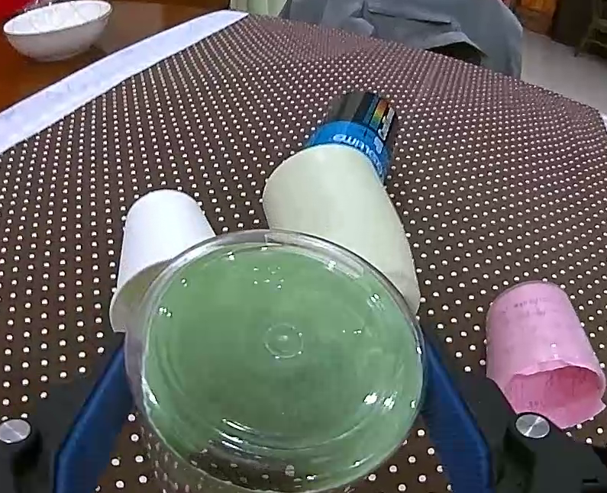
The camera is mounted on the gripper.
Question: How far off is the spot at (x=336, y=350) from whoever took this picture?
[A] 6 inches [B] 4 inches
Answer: B

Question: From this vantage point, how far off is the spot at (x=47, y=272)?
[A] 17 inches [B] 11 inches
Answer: B

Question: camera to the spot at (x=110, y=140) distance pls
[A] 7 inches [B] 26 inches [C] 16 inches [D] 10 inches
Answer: C

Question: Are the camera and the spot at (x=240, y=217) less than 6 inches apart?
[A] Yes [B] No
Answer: B

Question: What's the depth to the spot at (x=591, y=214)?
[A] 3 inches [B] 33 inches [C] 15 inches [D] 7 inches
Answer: C

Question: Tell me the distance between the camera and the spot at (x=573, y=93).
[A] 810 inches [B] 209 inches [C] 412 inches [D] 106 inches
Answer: D

